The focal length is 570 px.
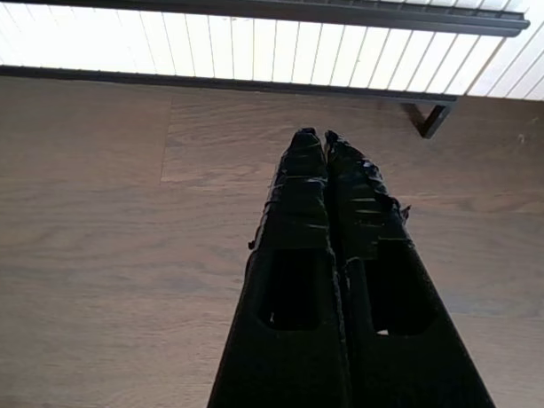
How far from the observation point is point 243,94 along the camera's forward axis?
2.476ft

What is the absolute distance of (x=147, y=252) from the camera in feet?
2.25

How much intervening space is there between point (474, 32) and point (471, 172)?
0.28m

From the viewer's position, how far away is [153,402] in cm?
63.2

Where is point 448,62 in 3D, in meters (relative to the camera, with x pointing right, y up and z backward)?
(0.174, 0.140, -0.560)

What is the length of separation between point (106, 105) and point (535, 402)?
2.074ft

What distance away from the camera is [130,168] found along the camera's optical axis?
719mm

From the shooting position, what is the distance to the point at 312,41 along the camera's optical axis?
1.749 ft

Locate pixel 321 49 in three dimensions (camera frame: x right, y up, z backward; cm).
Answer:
(4.8, 14.9, -54.7)

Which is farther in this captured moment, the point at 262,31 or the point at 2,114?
the point at 2,114

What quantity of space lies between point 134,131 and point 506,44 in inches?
17.74

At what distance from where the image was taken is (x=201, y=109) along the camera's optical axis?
0.74 m

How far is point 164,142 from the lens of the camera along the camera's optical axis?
2.394 feet

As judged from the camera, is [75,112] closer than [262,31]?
No

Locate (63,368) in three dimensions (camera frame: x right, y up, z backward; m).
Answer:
(-0.233, -0.183, -0.642)

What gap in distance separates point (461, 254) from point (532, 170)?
0.497 ft

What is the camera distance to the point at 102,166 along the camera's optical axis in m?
0.72

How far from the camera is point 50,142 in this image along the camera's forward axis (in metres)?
0.73

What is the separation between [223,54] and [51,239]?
1.030ft

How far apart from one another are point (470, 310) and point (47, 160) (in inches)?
21.74
